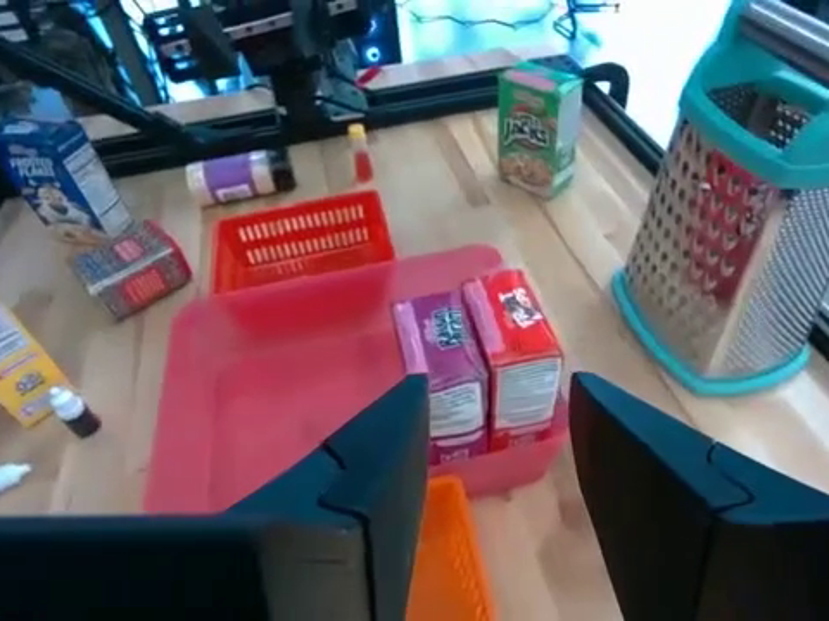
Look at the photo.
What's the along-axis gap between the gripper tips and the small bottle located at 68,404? ~25.6 centimeters.
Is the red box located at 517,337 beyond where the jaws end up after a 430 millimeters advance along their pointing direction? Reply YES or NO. NO.
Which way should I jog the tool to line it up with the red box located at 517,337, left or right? Right.
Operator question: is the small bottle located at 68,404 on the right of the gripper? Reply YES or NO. NO.
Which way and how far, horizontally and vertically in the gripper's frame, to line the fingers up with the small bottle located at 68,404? 29.3 centimeters left / 15.1 centimeters down.
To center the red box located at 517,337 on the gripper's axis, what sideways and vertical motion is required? 2.1 centimeters right / 6.8 centimeters down.
